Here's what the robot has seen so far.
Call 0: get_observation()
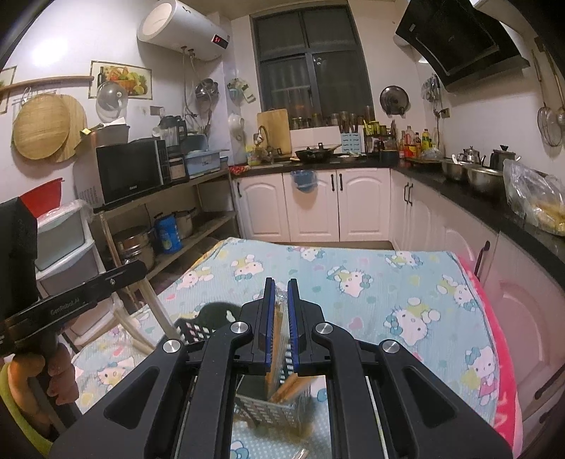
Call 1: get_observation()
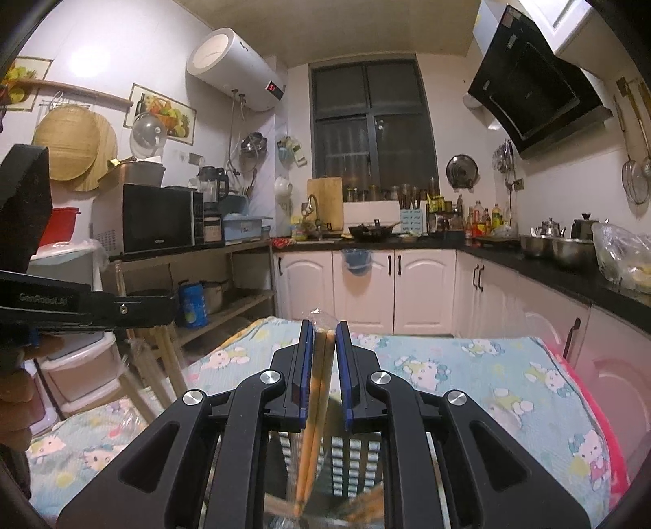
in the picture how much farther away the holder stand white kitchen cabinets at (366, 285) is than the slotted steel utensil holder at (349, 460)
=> 145.2 cm
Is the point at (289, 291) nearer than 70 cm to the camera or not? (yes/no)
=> no
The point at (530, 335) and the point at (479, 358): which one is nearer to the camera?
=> the point at (479, 358)
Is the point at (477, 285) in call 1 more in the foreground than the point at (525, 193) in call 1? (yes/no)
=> yes
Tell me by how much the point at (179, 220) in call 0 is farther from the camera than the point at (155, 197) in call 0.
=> 23.5 cm
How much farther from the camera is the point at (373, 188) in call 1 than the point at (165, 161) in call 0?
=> 105.4 cm
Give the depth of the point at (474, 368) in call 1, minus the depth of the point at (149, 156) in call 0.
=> -53.1 cm
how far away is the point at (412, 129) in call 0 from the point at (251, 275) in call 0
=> 199.0 cm
